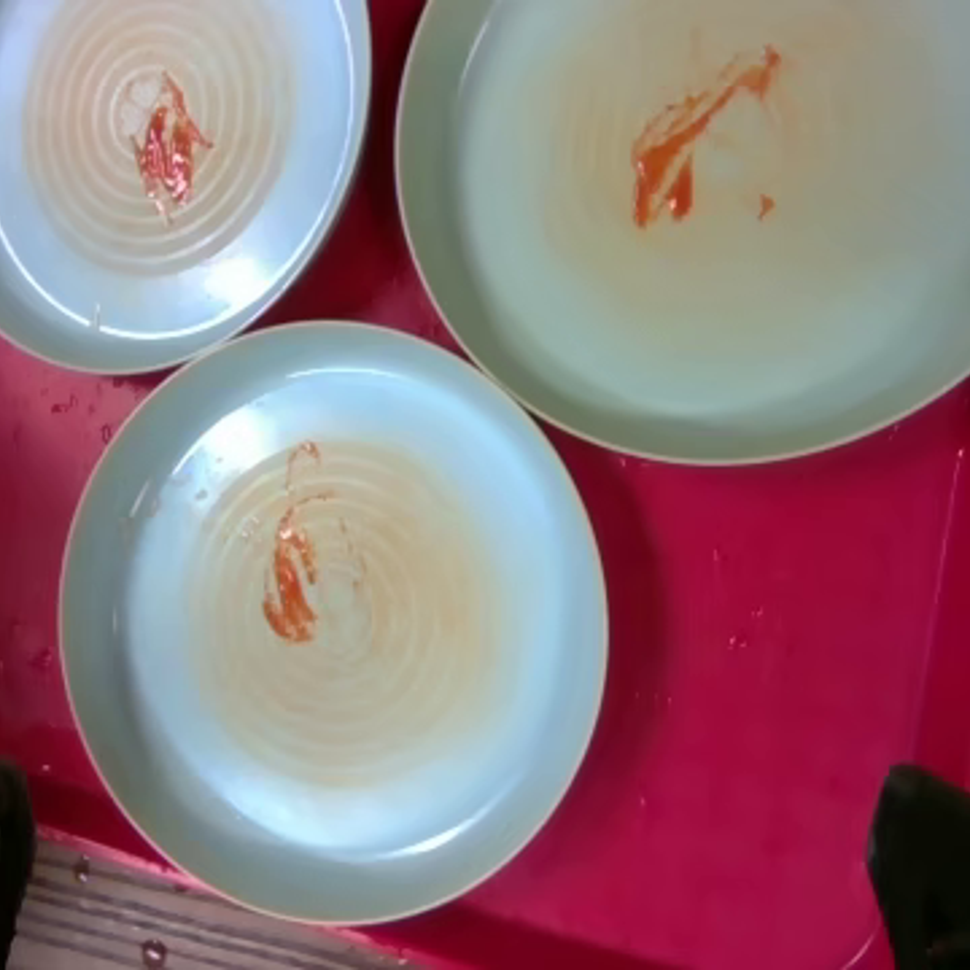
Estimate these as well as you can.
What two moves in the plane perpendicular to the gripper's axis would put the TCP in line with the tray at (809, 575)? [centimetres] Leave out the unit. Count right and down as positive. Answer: (+10.1, +5.6)
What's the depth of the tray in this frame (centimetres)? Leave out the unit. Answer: 24.7
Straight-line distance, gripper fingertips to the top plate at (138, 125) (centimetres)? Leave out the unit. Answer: 28.8
